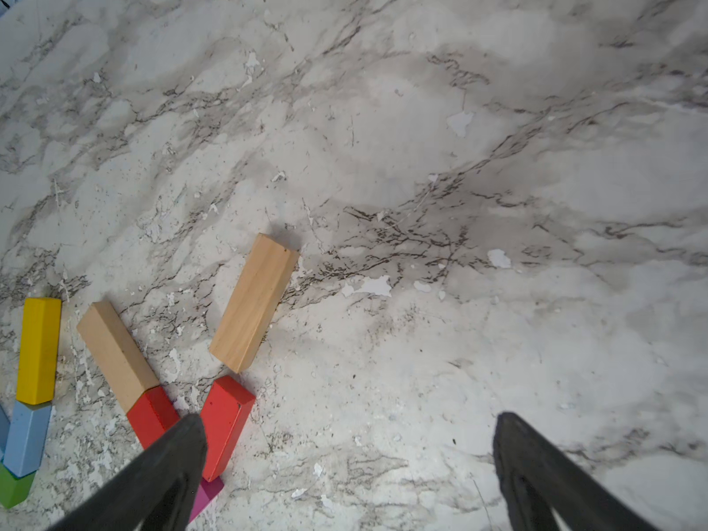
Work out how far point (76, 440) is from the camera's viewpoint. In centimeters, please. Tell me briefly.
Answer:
The distance between the lens and point (76, 440) is 26.4 cm.
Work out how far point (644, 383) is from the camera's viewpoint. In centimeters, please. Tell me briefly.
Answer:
The distance between the lens and point (644, 383) is 15.6 cm.
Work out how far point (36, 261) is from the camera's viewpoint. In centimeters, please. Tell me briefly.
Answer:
The distance between the lens and point (36, 261) is 28.9 cm.
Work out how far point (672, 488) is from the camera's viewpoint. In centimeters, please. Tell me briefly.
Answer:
The distance between the lens and point (672, 488) is 15.1 cm.
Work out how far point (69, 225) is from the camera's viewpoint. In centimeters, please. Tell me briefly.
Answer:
The distance between the lens and point (69, 225) is 27.8 cm.
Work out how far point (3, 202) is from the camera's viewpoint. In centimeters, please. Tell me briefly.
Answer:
The distance between the lens and point (3, 202) is 31.0 cm.
